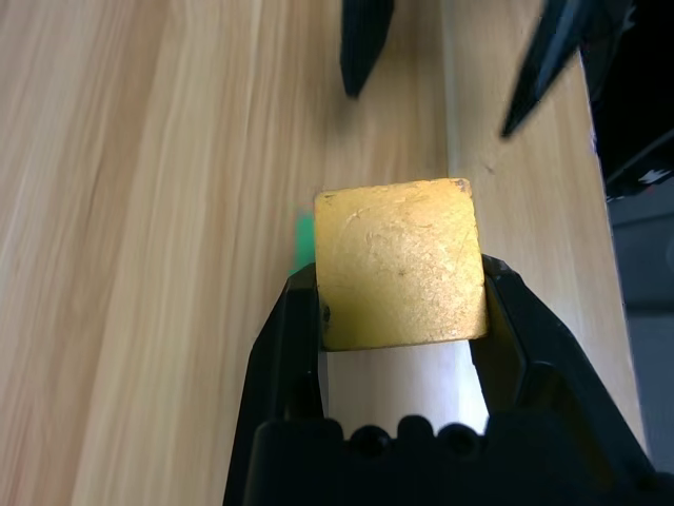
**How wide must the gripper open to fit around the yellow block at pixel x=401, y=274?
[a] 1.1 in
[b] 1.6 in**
b

